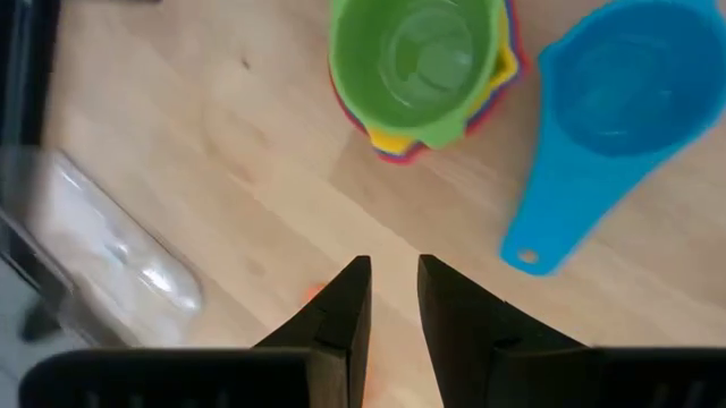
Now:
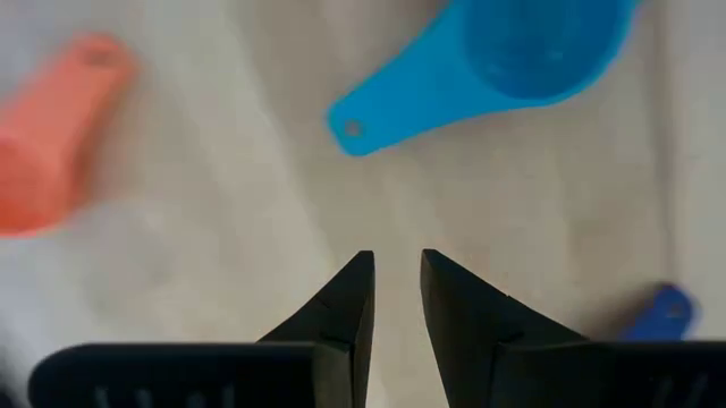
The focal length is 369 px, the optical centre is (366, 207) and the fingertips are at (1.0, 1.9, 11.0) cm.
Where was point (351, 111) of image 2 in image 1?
[519, 241]
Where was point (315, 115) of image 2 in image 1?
[488, 258]
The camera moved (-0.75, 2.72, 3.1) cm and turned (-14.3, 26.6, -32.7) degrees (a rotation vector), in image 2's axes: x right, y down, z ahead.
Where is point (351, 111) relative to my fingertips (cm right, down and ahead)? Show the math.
Match in image 1: (519, 241)
Lens distortion: small
Without the rotation = (519, 241) rotated by (14.3, -26.6, 32.7) degrees = (333, 178)
Disparity in y = 178 - 111 = 67 px
Pixels from centre = 178 - 207 = -29 px
Depth = (focal length × move down - pixels from centre × move ahead) / disparity = (369 × 2.72 - (-29) × 3.1) / 67 = (1003.68 - (-89.9)) / 67 = 1093.58 / 67 = 16.3 cm
Right of the camera = (x - centre x) × depth / focal length = (351 - 366) × 16.3 / 369 = -0.7 cm
Down from the camera = (y - centre y) × depth / focal length = (111 - 207) × 16.3 / 369 = -4.2 cm
From the fingertips = (right, down, depth) - fingertips = (-0.7, -4.2, 16.3) - (1.0, 1.9, 11.0) = (-1.7, -6.1, 5.3) cm
Between the fingers? no
